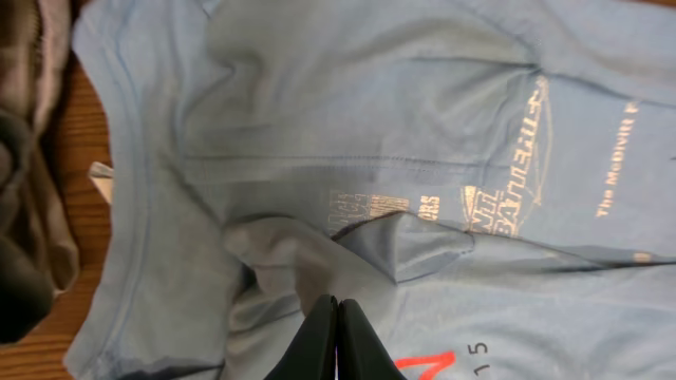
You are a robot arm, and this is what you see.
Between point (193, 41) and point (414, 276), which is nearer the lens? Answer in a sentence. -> Comparing how far point (414, 276) and point (193, 41) are from the camera, the nearer is point (193, 41).
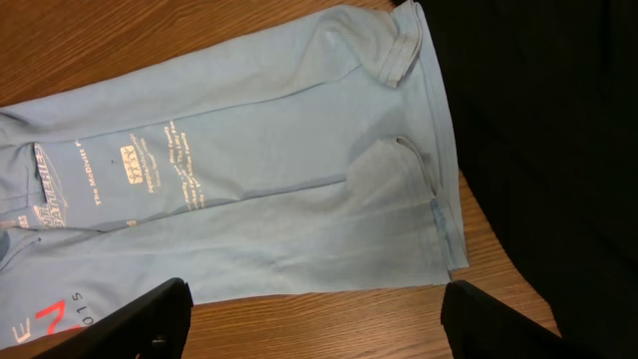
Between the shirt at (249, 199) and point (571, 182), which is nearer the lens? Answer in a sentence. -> Comparing how far point (571, 182) and the shirt at (249, 199) are from the camera, the nearer is point (571, 182).
